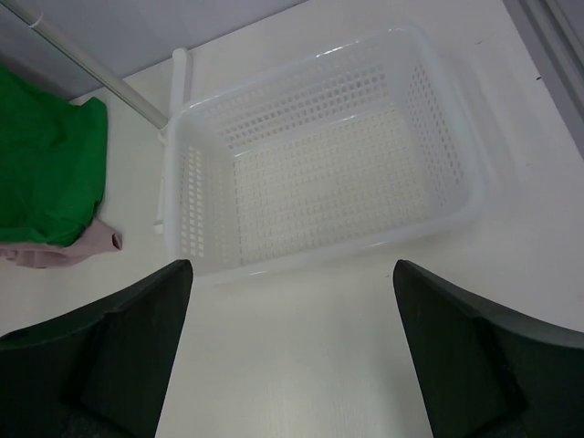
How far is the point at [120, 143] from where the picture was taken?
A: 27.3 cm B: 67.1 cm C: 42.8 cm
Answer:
B
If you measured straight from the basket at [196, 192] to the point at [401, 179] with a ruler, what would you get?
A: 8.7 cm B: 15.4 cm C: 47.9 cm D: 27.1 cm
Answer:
D
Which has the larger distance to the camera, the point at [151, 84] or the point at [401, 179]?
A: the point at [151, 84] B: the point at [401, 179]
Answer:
A
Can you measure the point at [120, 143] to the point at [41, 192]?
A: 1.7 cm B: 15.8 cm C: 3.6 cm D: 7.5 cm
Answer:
B
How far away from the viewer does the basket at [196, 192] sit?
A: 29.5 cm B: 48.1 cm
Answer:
B
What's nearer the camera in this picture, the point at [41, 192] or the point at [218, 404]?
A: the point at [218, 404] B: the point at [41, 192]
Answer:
A
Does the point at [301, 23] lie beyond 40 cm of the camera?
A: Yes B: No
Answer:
A
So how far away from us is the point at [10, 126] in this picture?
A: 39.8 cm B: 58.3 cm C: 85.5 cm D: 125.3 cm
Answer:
B
